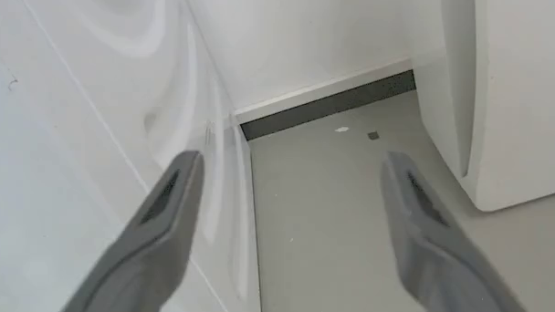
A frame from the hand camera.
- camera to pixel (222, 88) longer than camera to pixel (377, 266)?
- yes
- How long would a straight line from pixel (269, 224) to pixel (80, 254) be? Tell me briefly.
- I get 0.418m.
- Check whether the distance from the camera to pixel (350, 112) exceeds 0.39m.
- yes
